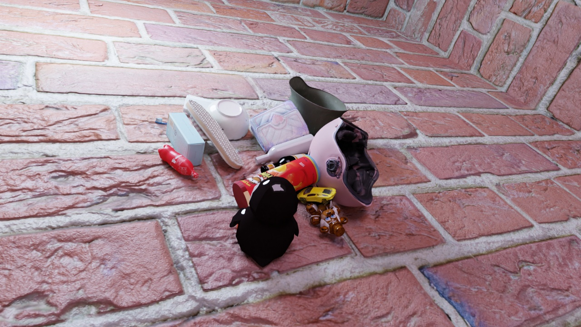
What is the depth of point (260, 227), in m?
0.838
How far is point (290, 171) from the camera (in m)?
1.017
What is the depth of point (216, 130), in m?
1.187
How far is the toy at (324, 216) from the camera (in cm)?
105.9
